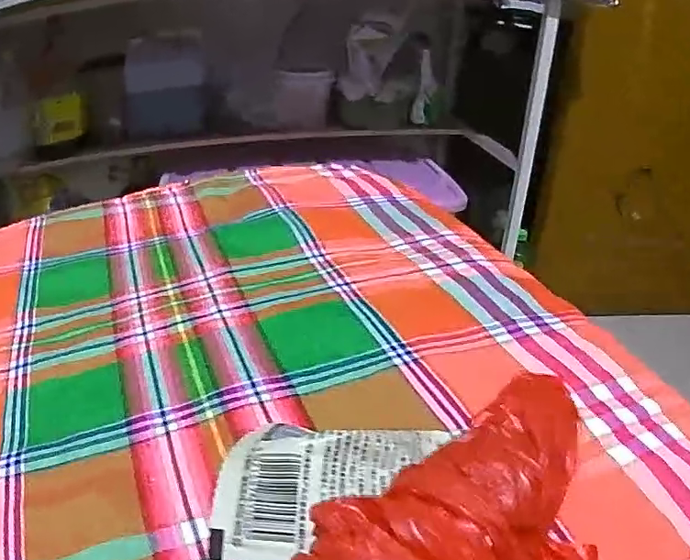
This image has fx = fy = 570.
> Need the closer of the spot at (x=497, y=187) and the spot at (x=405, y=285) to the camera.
the spot at (x=405, y=285)
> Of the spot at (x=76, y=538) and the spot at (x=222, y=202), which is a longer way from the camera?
the spot at (x=222, y=202)
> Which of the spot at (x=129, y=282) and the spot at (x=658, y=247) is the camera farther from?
the spot at (x=658, y=247)
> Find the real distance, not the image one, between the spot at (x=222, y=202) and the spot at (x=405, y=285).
0.161 metres
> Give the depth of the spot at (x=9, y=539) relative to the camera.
0.145 metres
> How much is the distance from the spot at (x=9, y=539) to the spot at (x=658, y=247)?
1.361 metres
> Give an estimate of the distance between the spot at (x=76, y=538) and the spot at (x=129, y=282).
0.167 metres
